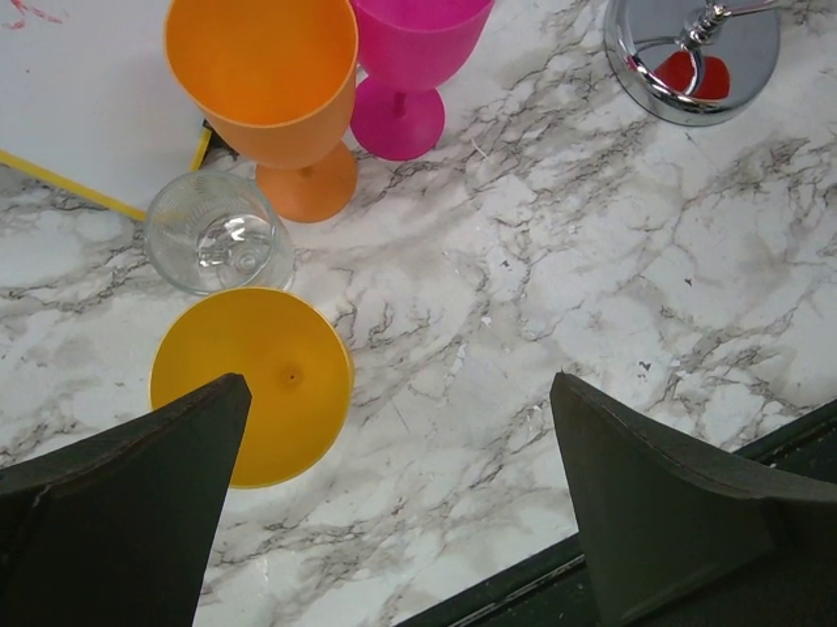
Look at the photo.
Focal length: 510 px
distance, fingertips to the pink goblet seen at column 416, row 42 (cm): 17.8
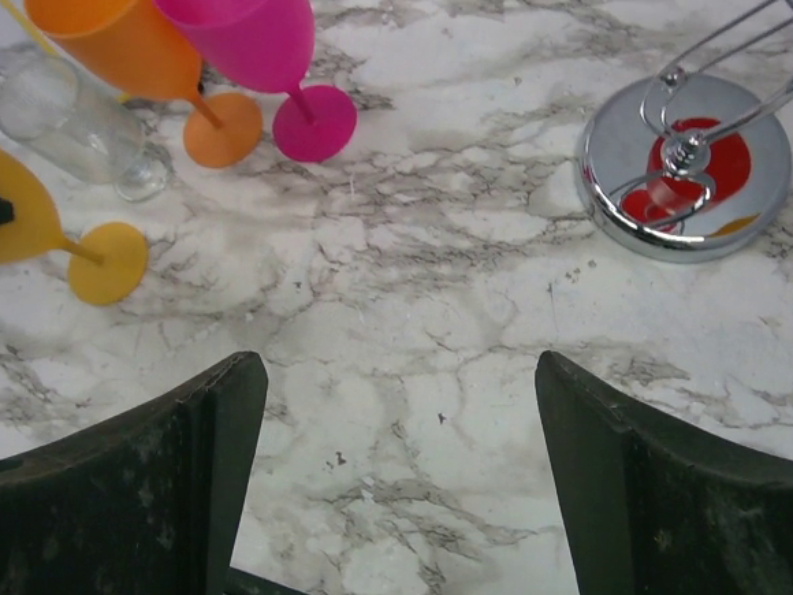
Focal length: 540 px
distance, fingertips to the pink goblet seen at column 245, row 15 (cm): 24.2
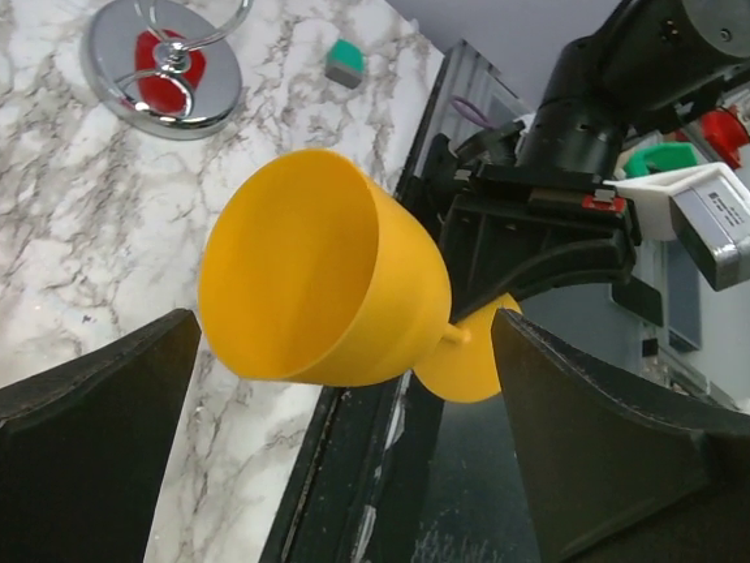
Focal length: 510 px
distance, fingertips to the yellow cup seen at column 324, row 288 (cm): 6.3
